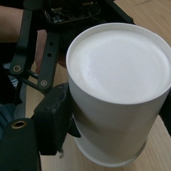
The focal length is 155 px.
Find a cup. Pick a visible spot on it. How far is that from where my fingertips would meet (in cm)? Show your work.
Where the fingertips would meet: pixel (115, 94), depth ~ 11.2 cm
Cup: pixel (120, 71), depth ~ 7.6 cm
Forward = object depth - fingertip depth = 7.6 - 11.2 = -3.6 cm
Right of the fingertips ~ 0.0 cm
Down from the fingertips ~ -1.3 cm
Straight-line distance = sqrt(forward**2 + right**2 + down**2) = sqrt((-3.6)**2 + 0.0**2 + (-1.3)**2) = 3.8 cm
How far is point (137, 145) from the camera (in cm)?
9.7
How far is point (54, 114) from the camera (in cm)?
6.7
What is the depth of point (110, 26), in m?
0.089
